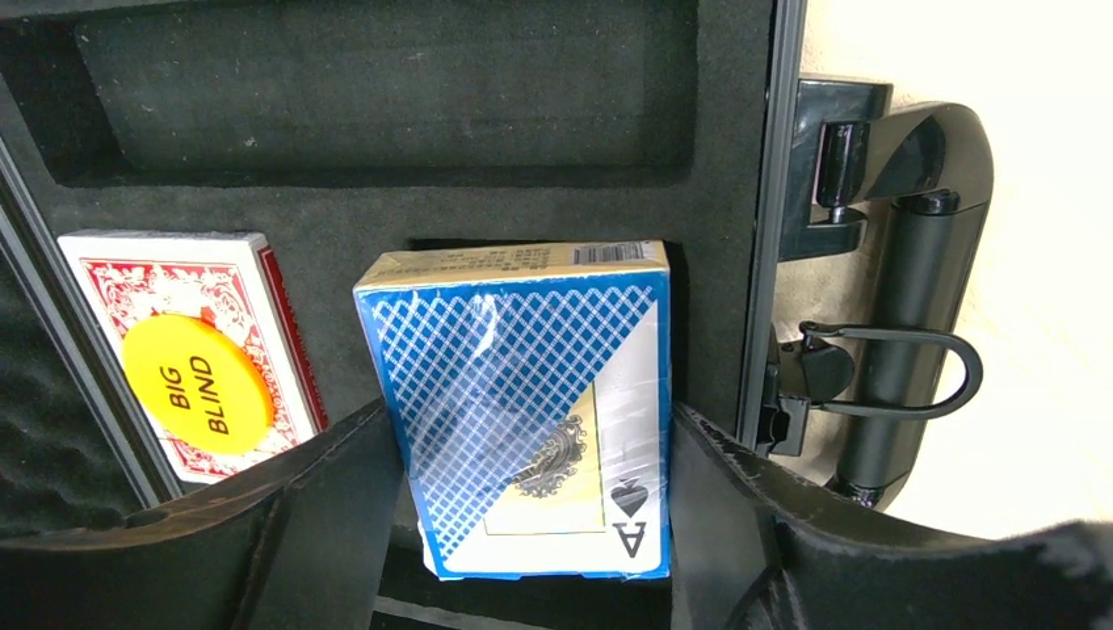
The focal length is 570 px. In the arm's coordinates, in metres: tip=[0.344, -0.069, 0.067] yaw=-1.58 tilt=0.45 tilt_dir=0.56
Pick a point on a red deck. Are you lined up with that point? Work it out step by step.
Red deck: at (282, 309)
Going straight down, the gripper lands at: (535, 411)
Gap right in the picture: about -0.070 m
Gap up in the picture: about 0.021 m
Picture right, in the arm's axes = (cos(yaw), sin(yaw)) = (cos(-1.58), sin(-1.58)) = (-0.009, -1.000)
Picture up, in the arm's axes = (-sin(yaw), cos(yaw)) = (1.000, -0.009)
Move = gap right * picture right + gap up * picture up = -0.070 * (-0.009, -1.000) + 0.021 * (1.000, -0.009) = (0.022, 0.070) m
New position = tip + move = (0.344, -0.069) + (0.022, 0.070) = (0.366, 0.001) m
Length of the move = sqrt(0.022^2 + 0.070^2) = 0.073 m
Lined up (within 0.02 m)? 0.073 >= 0.02, so no
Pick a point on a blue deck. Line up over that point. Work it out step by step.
Blue deck: at (525, 394)
Going straight down, the gripper lands at: (535, 411)
Gap right in the picture: about 0.005 m
Gap up in the picture: about 0.020 m
Picture right, in the arm's axes = (cos(yaw), sin(yaw)) = (cos(-1.58), sin(-1.58)) = (-0.009, -1.000)
Picture up, in the arm's axes = (-sin(yaw), cos(yaw)) = (1.000, -0.009)
Move = gap right * picture right + gap up * picture up = 0.005 * (-0.009, -1.000) + 0.020 * (1.000, -0.009) = (0.020, -0.005) m
New position = tip + move = (0.344, -0.069) + (0.020, -0.005) = (0.364, -0.074) m
Length of the move = sqrt(0.020^2 + (-0.005)^2) = 0.021 m
Lined up before the move (within 0.02 m)? 0.021 >= 0.02, so no
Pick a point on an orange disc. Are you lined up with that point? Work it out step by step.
Orange disc: at (196, 381)
Going straight down, the gripper lands at: (535, 411)
Gap right in the picture: about -0.102 m
Gap up in the picture: about -0.004 m
Picture right, in the arm's axes = (cos(yaw), sin(yaw)) = (cos(-1.58), sin(-1.58)) = (-0.009, -1.000)
Picture up, in the arm's axes = (-sin(yaw), cos(yaw)) = (1.000, -0.009)
Move = gap right * picture right + gap up * picture up = -0.102 * (-0.009, -1.000) + (-0.004) * (1.000, -0.009) = (-0.003, 0.102) m
New position = tip + move = (0.344, -0.069) + (-0.003, 0.102) = (0.341, 0.033) m
Length of the move = sqrt((-0.003)^2 + 0.102^2) = 0.102 m
Lined up (within 0.02 m)? 0.102 >= 0.02, so no
